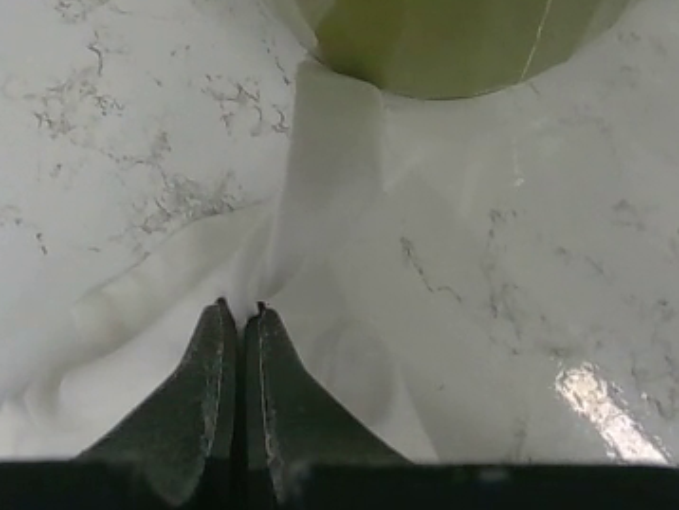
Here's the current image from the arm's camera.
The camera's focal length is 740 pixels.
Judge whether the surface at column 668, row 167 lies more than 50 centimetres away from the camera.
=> no
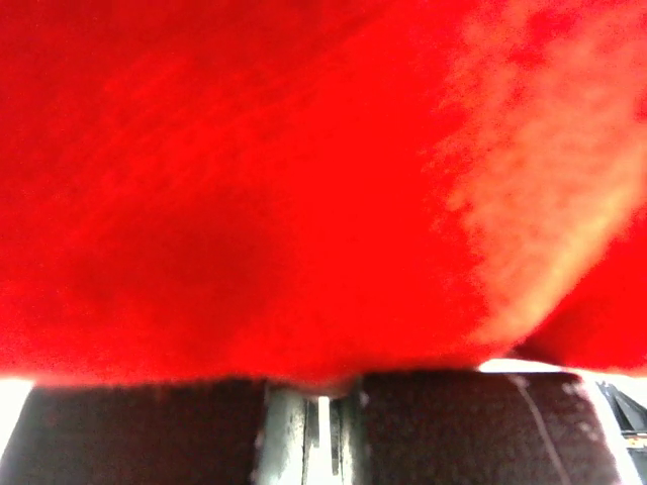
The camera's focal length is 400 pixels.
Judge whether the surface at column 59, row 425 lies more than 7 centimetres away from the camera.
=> no
